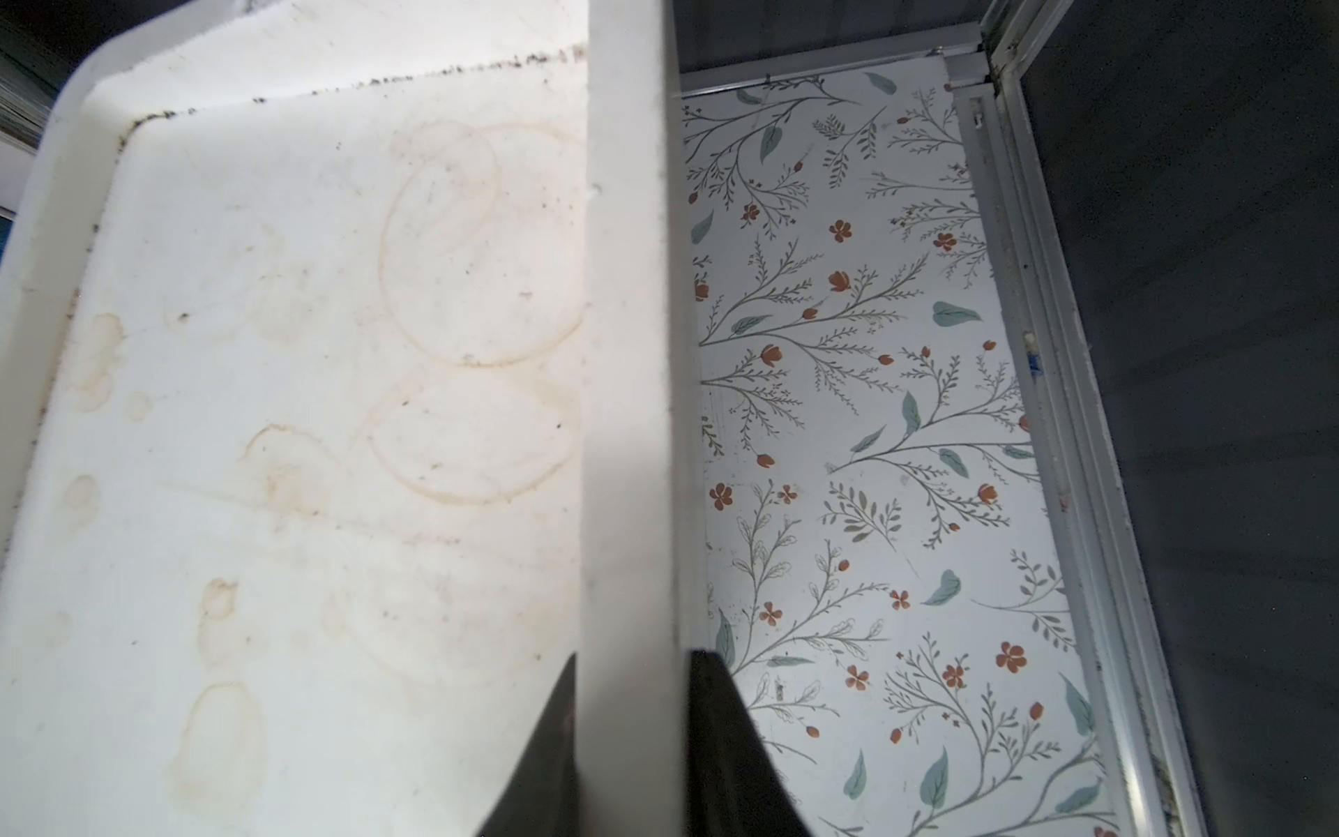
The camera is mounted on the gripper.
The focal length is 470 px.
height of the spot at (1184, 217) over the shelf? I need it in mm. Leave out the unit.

48

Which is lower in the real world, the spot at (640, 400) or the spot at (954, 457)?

spot at (954, 457)

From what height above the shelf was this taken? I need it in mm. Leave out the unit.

342

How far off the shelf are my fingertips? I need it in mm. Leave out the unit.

239

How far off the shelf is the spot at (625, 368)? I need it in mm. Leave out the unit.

269

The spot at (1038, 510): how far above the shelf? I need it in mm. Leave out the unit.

0

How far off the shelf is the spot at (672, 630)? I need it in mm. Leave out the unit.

269

